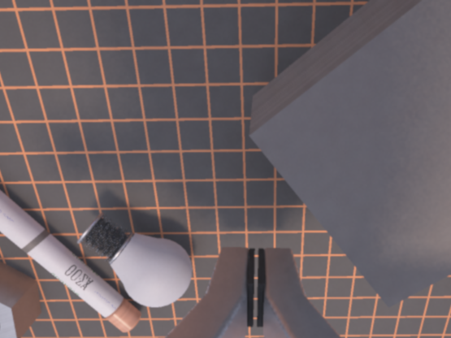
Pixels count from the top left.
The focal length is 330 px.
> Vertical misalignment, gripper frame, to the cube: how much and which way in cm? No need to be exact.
up: 5 centimeters
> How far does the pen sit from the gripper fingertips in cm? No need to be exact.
8 centimeters
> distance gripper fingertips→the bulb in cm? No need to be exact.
4 centimeters
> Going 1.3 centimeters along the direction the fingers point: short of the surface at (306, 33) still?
yes
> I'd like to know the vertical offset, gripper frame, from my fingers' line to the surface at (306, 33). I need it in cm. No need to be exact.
up: 7 centimeters
